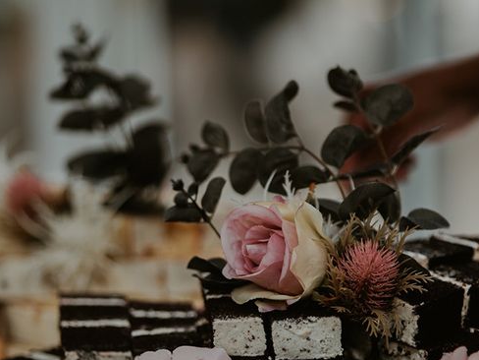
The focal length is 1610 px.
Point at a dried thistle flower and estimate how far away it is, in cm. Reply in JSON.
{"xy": [369, 275], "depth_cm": 73.4}
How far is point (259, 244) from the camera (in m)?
0.750
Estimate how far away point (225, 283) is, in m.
0.767
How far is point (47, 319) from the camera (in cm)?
106.7
